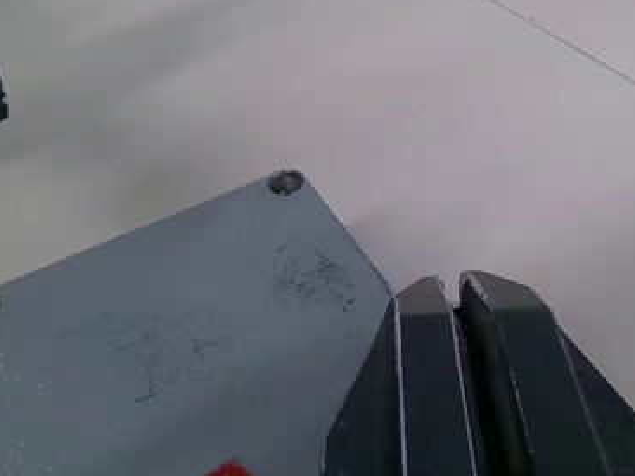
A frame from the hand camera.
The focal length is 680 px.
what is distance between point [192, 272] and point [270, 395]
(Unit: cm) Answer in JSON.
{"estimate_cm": 3.2}
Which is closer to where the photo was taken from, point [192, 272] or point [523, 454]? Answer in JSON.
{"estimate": "point [523, 454]"}
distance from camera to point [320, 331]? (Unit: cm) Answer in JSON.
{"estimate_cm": 11.8}
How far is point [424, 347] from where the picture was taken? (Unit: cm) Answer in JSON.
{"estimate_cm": 7.5}
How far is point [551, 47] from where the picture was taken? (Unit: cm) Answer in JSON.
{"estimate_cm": 27.7}
